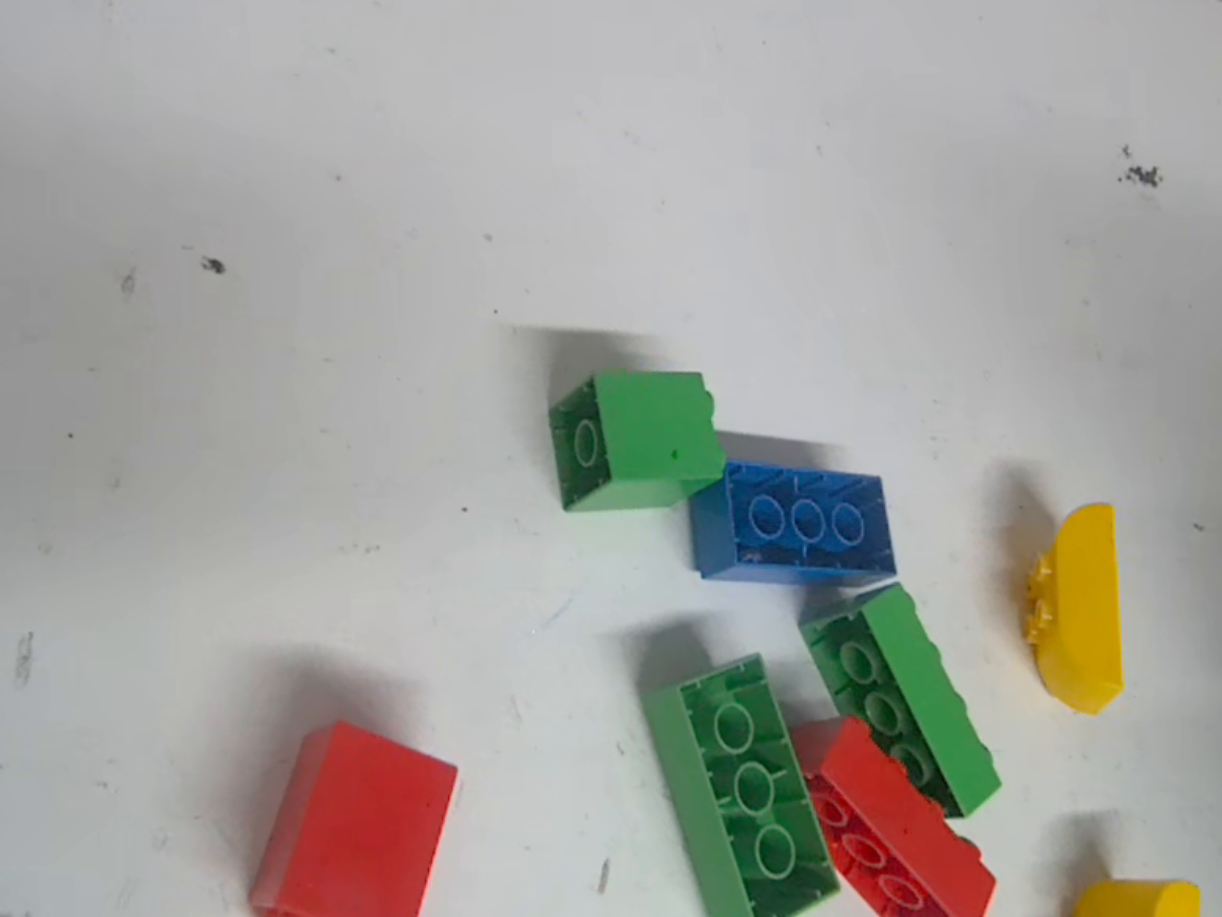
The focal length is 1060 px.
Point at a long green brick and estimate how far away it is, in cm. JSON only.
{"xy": [724, 742], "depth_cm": 30.5}
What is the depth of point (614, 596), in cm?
32.1
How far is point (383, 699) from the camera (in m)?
0.279
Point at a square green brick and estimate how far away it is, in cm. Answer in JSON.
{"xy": [639, 422], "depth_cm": 30.7}
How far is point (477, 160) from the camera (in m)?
0.354
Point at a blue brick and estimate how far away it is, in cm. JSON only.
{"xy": [787, 527], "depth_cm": 33.3}
